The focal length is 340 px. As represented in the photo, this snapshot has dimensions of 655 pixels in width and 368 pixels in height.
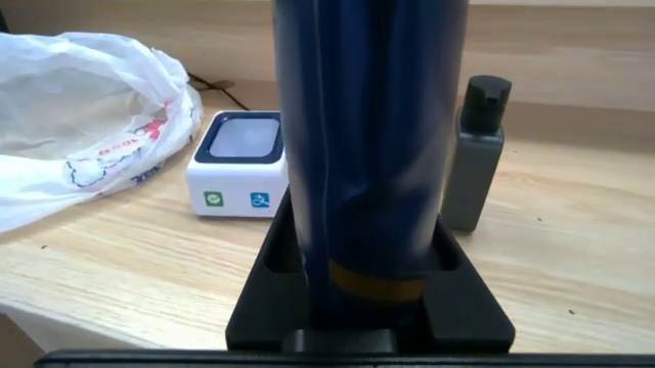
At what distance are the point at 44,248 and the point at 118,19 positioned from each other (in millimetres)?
538

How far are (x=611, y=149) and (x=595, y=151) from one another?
0.02m

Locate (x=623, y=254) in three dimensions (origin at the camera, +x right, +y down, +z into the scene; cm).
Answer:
(27.7, 6.1, 30.2)

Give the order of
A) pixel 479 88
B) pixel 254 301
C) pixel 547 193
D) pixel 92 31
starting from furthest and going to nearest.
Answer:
pixel 92 31 → pixel 547 193 → pixel 479 88 → pixel 254 301

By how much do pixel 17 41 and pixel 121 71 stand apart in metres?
0.12

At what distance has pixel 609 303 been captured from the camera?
264mm

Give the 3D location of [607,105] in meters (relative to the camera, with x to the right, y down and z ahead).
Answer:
(0.447, -0.128, 0.514)

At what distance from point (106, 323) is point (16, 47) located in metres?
0.40

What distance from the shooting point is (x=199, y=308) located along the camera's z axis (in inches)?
10.67

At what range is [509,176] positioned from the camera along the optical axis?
394mm

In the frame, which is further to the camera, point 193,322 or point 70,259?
point 70,259

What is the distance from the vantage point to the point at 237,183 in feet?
1.05

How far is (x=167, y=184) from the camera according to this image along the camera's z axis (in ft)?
1.29

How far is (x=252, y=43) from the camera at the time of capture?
625mm

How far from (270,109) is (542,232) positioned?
1.383 feet

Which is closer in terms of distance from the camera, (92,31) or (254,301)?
(254,301)

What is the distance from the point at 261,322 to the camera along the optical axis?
0.07 meters

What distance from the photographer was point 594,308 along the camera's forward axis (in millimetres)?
262

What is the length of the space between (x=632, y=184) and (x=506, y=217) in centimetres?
17.4

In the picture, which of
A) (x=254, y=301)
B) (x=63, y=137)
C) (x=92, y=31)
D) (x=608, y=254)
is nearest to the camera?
(x=254, y=301)

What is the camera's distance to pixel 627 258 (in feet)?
0.98

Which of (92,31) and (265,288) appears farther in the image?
(92,31)

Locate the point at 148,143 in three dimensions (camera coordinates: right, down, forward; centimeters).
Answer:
(-20.7, -5.1, 39.6)
